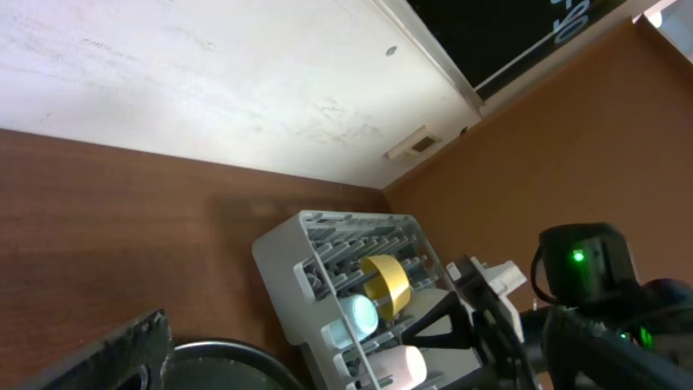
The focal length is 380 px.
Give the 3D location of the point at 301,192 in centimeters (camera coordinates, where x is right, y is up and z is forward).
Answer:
(-9.4, 0.5, 81.9)

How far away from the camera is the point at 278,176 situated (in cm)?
78.4

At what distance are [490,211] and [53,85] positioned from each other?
36.94 inches

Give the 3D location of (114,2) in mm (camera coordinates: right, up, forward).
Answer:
(-212, 176, 353)

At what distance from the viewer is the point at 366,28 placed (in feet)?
1.737

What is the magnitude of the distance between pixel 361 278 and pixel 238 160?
30.1cm

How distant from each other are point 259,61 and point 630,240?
2.862 ft

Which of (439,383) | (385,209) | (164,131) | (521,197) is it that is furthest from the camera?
(385,209)

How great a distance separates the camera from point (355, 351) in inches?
20.27

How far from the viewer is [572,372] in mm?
82

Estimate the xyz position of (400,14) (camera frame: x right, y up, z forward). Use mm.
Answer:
(80, 267, 560)

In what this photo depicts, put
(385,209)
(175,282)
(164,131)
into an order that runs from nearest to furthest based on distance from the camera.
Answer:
(175,282) → (164,131) → (385,209)

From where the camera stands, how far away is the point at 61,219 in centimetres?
41.0

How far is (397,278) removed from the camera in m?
0.666

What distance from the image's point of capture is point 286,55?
0.508 meters

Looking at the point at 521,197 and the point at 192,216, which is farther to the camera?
the point at 521,197

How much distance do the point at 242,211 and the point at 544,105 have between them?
0.810 m

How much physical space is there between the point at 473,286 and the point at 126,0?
0.411 meters

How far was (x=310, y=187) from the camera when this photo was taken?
0.860 metres

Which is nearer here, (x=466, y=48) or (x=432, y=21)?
(x=432, y=21)

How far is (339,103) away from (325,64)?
0.111m

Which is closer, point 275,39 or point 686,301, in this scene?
point 686,301

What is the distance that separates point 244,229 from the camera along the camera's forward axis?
0.618 m
